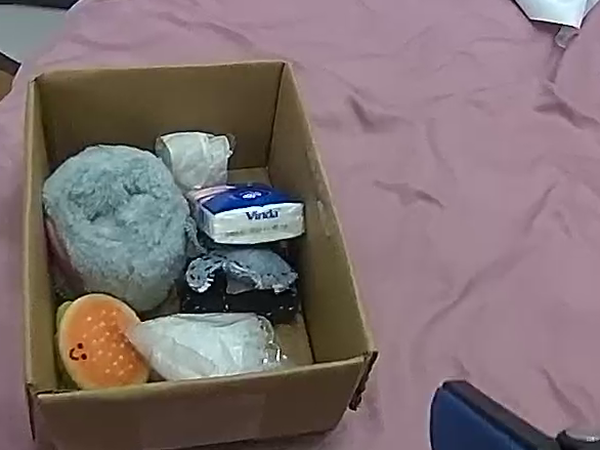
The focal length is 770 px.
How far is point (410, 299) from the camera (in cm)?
45.5
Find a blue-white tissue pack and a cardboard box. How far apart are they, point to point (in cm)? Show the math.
Blue-white tissue pack: at (247, 216), depth ~ 40.6 cm
Cardboard box: at (334, 232), depth ~ 37.2 cm
Difference in the image plane ~ 4.2 cm
Depth difference = 40.6 - 37.2 = 3.4 cm
Distance = sqrt(difference in the image plane**2 + depth difference**2) = sqrt(4.2**2 + 3.4**2) = 5.4 cm
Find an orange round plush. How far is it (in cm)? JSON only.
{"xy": [100, 341], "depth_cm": 38.7}
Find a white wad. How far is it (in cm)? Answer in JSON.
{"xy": [196, 155], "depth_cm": 46.3}
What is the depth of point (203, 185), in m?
0.467
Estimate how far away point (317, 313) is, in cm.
40.6
